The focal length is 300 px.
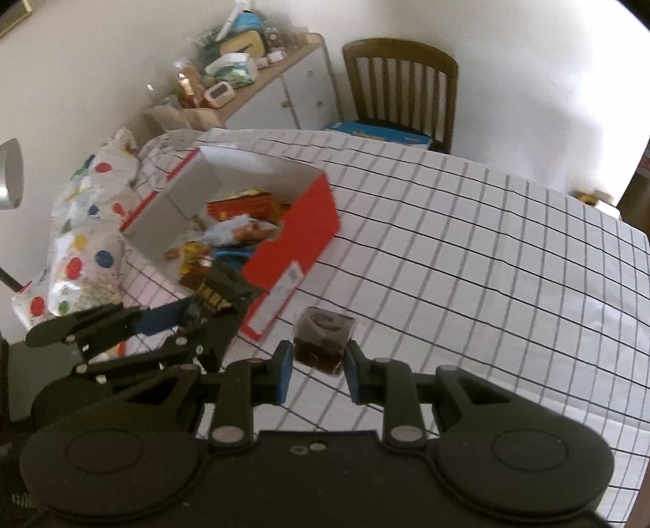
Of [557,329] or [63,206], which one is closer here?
[557,329]

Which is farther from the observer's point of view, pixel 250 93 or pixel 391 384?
pixel 250 93

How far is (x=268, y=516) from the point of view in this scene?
36 mm

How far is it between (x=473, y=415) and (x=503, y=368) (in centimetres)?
28.7

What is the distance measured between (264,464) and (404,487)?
2.6 cm

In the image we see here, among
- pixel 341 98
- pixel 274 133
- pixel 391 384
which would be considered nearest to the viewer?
pixel 391 384

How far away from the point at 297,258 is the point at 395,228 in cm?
14.3

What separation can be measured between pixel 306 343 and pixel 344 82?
3.885ft

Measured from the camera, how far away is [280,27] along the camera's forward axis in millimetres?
834

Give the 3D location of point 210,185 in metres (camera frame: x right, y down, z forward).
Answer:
(-0.201, -0.170, 0.518)

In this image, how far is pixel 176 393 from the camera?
0.070 metres

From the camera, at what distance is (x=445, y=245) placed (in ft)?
1.230

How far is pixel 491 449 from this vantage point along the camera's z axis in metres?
0.046

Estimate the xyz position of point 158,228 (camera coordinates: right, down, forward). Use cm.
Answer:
(-27.5, -8.2, 46.2)

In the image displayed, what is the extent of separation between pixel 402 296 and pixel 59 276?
59.9 cm

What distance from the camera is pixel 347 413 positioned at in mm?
301

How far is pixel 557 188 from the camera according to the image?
895mm

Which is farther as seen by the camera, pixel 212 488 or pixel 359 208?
pixel 359 208

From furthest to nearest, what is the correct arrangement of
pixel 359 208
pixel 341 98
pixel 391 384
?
pixel 341 98 > pixel 359 208 > pixel 391 384

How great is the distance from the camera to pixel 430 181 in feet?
1.428

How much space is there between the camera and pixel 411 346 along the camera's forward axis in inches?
12.70

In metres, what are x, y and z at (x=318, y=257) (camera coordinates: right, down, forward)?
(0.000, -0.026, 0.408)

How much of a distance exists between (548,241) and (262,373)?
1.404 feet
